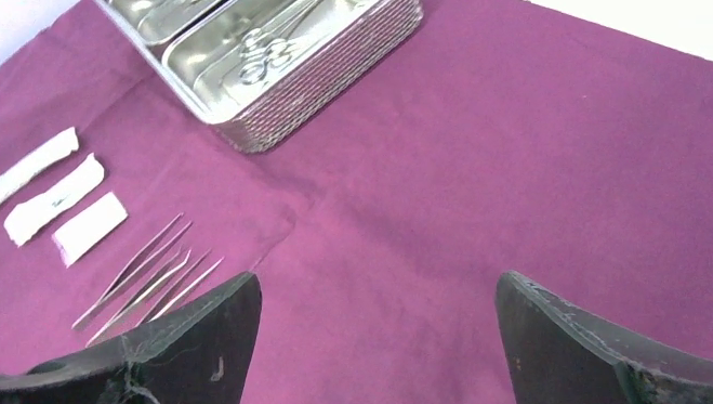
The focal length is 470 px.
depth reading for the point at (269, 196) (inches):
17.0
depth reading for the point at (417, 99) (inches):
17.4
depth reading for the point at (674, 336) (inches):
11.1
